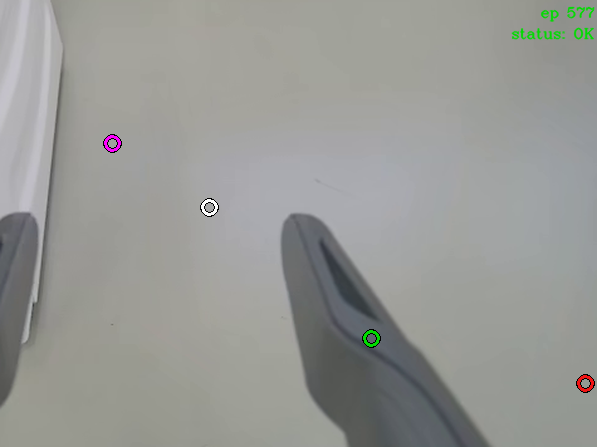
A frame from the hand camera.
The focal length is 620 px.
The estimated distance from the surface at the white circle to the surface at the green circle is 477 mm.
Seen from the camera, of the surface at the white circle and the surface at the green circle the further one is the surface at the white circle.
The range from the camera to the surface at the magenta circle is 604 mm.
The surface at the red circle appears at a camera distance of 469 mm.
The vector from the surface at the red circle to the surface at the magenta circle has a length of 429 mm.
